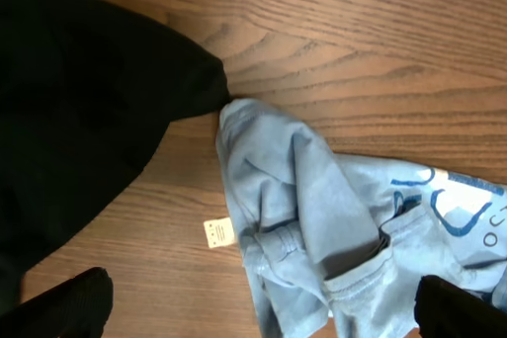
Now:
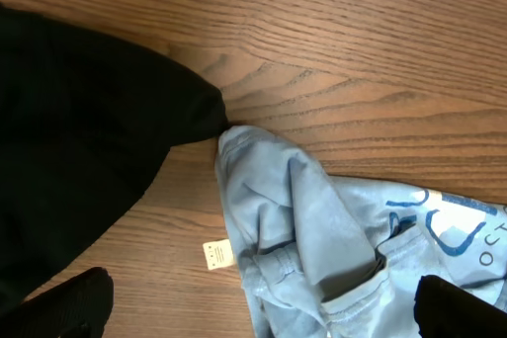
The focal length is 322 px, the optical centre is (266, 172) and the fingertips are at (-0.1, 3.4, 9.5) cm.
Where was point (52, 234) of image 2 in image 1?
[50, 211]
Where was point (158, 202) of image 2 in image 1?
[158, 178]
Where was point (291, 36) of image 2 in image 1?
[295, 4]
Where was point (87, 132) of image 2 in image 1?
[83, 105]
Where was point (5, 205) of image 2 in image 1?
[0, 179]
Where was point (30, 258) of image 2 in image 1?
[28, 234]
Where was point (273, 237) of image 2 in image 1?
[275, 215]
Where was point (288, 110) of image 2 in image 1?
[292, 83]
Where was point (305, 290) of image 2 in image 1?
[308, 268]
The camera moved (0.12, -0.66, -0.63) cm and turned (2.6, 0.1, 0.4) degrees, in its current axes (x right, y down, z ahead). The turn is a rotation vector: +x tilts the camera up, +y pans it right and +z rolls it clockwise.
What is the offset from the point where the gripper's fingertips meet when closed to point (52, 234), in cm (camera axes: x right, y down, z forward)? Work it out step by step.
Same point in image 1: (50, 211)
Lens distortion: small
Corrected for the turn = (50, 211) rotated by (-2.6, -0.1, -0.4) degrees = (48, 227)
Shift in y = 227 - 234 = -7 px, too small to triangulate
Depth by eye ~ 24.1 cm
Right of the camera ~ -16.2 cm
Down from the camera ~ 4.7 cm
From the fingertips = (right, down, depth) - fingertips = (-16.2, 4.7, 24.1) - (-0.1, 3.4, 9.5) = (-16.1, 1.3, 14.6) cm
Between the fingers? no
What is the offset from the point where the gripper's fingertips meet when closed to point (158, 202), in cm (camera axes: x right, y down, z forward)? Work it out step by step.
Same point in image 1: (158, 178)
Lens distortion: small
Corrected for the turn = (158, 178) rotated by (-2.6, -0.1, -0.4) degrees = (157, 193)
Shift in y = 193 - 202 = -9 px, too small to triangulate
Depth by eye ~ 25.3 cm
Right of the camera = (x - centre x) * depth / focal length = (158 - 266) * 25.3 / 322 = -8.5 cm
Down from the camera = (y - centre y) * depth / focal length = (202 - 172) * 25.3 / 322 = 2.4 cm
From the fingertips = (right, down, depth) - fingertips = (-8.5, 2.4, 25.3) - (-0.1, 3.4, 9.5) = (-8.4, -1.0, 15.8) cm
Between the fingers? no
